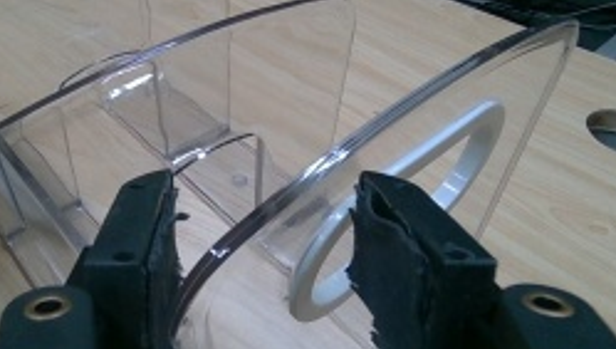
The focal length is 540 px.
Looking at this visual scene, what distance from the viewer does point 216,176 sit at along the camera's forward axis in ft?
0.994

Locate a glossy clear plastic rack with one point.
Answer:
(243, 112)

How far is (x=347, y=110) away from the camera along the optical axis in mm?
361

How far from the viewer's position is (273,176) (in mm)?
311

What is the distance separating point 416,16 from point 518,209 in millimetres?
215

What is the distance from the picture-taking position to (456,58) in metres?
0.422

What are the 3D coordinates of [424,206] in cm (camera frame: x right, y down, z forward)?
(1.8, 0.5, 9.1)

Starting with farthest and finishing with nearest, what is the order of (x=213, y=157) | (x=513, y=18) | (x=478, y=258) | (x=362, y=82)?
(x=513, y=18) > (x=362, y=82) > (x=213, y=157) > (x=478, y=258)

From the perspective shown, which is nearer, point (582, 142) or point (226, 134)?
point (226, 134)

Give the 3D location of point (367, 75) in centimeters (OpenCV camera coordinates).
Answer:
(4.0, -7.0, 39.3)

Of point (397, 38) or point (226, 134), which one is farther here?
point (397, 38)

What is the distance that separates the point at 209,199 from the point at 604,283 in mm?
199

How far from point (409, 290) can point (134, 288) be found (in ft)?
0.130

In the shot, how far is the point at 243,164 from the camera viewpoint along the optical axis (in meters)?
0.312

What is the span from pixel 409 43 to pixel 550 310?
38.2 cm

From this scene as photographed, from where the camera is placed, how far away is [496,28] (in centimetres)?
46.3

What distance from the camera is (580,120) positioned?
37.9cm

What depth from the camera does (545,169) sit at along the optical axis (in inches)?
13.37

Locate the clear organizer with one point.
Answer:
(392,127)
